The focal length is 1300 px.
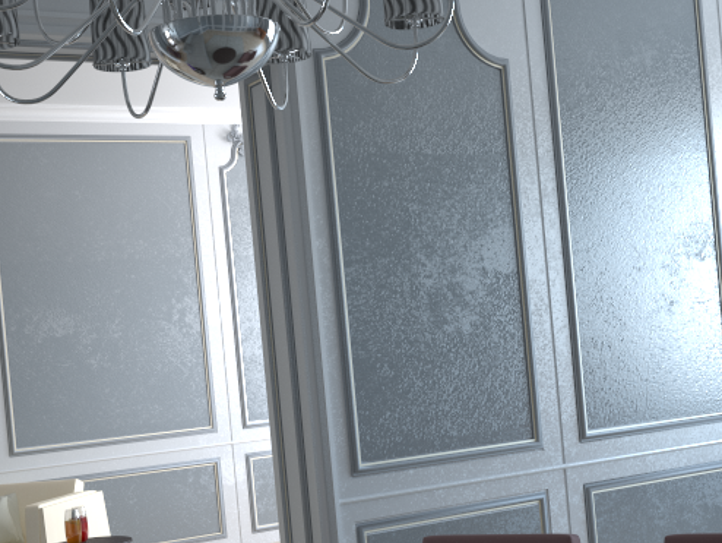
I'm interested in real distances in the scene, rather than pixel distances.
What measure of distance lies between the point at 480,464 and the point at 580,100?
1464 millimetres

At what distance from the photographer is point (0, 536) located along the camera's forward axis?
263 inches

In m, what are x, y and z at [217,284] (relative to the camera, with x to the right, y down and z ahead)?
(-0.90, 0.09, 8.15)

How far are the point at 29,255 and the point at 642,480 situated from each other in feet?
13.4

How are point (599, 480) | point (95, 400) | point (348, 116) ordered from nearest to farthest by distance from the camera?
1. point (348, 116)
2. point (599, 480)
3. point (95, 400)

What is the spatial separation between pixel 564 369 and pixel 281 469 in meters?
1.15

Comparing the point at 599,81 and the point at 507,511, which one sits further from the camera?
the point at 599,81

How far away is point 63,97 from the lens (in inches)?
294

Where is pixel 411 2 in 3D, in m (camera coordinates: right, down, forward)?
(0.10, -0.51, 2.52)

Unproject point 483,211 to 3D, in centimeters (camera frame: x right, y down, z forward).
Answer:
(44, -22, 472)

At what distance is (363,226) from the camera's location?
4.45 m

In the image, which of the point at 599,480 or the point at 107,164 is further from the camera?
the point at 107,164

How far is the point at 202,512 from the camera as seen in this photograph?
7936 millimetres

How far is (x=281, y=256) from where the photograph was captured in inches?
173

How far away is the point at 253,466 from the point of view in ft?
26.7

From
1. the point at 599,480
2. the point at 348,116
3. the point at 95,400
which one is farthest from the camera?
the point at 95,400

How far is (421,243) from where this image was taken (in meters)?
4.57

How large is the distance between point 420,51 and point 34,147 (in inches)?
144

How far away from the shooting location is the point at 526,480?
471 centimetres

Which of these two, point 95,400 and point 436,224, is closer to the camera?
point 436,224

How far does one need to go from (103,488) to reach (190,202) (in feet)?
6.00

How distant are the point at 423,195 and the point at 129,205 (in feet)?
12.1

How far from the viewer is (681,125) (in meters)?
5.27
